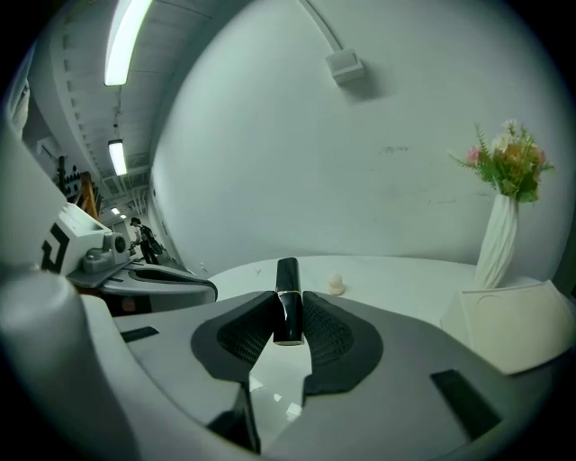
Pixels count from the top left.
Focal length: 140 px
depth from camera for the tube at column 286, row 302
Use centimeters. Depth: 10.4 cm.
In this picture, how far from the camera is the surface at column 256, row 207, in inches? Around 23.8 in.
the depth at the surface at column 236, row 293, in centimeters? Roughly 39.2 cm.
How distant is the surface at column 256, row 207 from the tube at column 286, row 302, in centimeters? Roughly 54.6 cm in a straight line.
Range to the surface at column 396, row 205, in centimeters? It's roughly 31.8 cm from the lens.
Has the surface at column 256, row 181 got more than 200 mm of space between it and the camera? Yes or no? Yes
